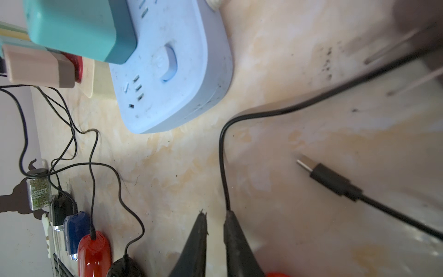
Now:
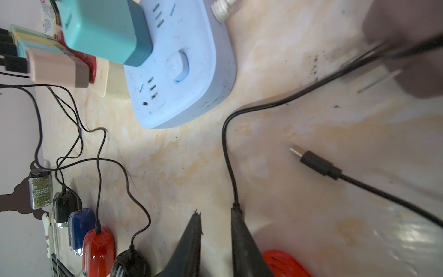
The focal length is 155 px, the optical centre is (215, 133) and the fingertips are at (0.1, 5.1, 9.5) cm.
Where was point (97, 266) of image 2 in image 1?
[92, 273]
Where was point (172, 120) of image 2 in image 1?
[161, 125]
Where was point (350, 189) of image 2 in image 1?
[373, 213]
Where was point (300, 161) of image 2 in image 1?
[309, 176]
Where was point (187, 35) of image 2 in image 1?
[174, 25]
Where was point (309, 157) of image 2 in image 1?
[321, 172]
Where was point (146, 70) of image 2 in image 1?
[131, 69]
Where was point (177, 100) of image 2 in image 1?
[165, 103]
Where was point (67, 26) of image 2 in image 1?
[29, 17]
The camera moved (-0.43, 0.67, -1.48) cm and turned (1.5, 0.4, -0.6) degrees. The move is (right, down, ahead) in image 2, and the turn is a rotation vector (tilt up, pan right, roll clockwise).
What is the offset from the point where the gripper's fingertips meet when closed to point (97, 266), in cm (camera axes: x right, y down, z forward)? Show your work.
In image 1: (92, 273)
Lens distortion: small
With the camera's turn undone = (92, 273) rotated by (-1.5, -0.4, 0.6) degrees = (86, 280)
Parallax in y = 280 − 266 = 14 px
Pixels from centre = 280 − 133 = 147 px
Depth = (focal length × move down − pixels from centre × move ahead) ÷ parallax = (155 × 0.67 − 147 × (-1.48)) ÷ 14 = (103.85 − (-217.56)) ÷ 14 = 321.41 ÷ 14 = 23.0 cm
Right of the camera ≈ -17.5 cm
Down from the camera ≈ 18.5 cm
From the fingertips = (right, down, depth) − fingertips = (-17.5, 18.5, 23.0) − (0.1, 5.1, 9.5) = (-17.6, 13.4, 13.5) cm
Between the fingers? no
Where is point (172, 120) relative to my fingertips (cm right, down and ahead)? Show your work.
In image 1: (161, 125)
Lens distortion: small
With the camera's turn undone = (161, 125) rotated by (-1.5, -0.4, 0.6) degrees = (160, 128)
Parallax in x = 160 − 172 = -12 px
Pixels from centre = 160 − 215 = -55 px
Depth = (focal length × move right − pixels from centre × move ahead) ÷ parallax = (155 × (-0.43) − (-55) × (-1.48)) ÷ (-12) = (-66.65 − 81.4) ÷ (-12) = -148.05 ÷ (-12) = 12.3 cm
Right of the camera = (x − centre x) × depth ÷ focal length = (172 − 215) × 12.3 ÷ 155 = -3.4 cm
Down from the camera = (y − centre y) × depth ÷ focal length = (120 − 133) × 12.3 ÷ 155 = -1.0 cm
From the fingertips = (right, down, depth) − fingertips = (-3.4, -1.0, 12.3) − (0.1, 5.1, 9.5) = (-3.5, -6.1, 2.8) cm
Between the fingers? no
